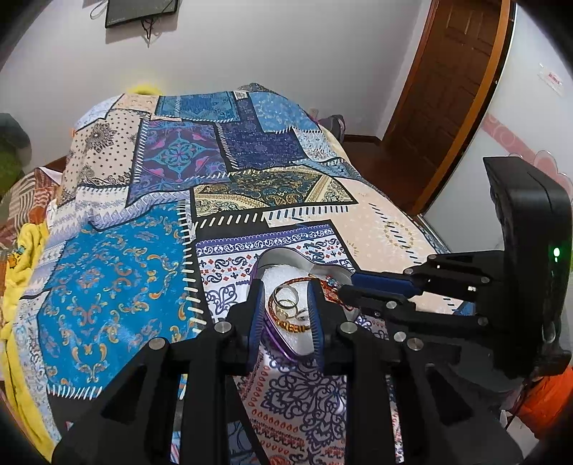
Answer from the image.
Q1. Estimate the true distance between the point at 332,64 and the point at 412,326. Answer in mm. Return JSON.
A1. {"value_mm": 1723}

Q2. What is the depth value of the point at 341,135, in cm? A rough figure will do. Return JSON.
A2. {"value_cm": 144}

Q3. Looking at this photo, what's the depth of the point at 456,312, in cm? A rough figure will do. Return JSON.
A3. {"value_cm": 21}

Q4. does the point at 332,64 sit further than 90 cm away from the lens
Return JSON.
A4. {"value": true}

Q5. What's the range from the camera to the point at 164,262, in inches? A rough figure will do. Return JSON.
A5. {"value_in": 8}

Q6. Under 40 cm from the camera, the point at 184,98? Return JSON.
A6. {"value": false}

